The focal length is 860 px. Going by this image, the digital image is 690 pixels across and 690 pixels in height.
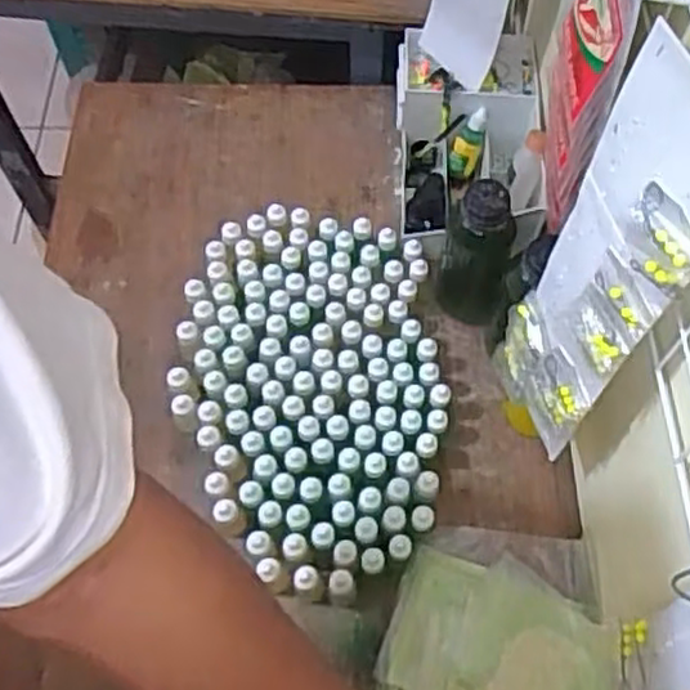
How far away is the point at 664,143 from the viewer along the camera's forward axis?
0.403m

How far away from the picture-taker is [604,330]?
1.712ft

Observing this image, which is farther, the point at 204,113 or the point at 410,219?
the point at 204,113

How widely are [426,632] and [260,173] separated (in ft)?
1.638

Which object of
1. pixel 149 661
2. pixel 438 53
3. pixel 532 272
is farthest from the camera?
pixel 438 53

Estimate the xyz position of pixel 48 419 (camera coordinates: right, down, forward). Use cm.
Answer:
(-11.2, 2.5, 37.3)

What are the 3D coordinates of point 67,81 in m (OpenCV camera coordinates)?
(-0.555, -0.543, 1.813)

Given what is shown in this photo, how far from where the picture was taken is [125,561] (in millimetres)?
448

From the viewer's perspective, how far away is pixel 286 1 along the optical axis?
3.085ft

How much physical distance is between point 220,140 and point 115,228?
0.507 ft

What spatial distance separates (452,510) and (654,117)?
46.1cm

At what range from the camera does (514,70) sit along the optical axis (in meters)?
0.903

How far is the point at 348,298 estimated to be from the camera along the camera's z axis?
0.828m

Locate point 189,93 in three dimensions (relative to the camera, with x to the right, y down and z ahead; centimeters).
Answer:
(-17.4, -28.8, 99.0)

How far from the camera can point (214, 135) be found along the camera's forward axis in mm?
977

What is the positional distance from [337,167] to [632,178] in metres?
0.541

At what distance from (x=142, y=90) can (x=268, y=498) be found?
1.632ft

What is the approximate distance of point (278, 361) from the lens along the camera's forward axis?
802mm

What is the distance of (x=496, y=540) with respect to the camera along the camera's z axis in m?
0.774

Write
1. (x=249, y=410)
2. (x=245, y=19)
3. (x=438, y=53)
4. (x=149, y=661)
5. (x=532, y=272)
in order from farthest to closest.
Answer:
(x=245, y=19) > (x=438, y=53) > (x=249, y=410) > (x=532, y=272) > (x=149, y=661)

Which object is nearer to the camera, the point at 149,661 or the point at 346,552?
the point at 149,661

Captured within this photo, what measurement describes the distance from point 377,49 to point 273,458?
0.500 m

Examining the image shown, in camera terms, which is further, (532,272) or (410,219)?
(410,219)
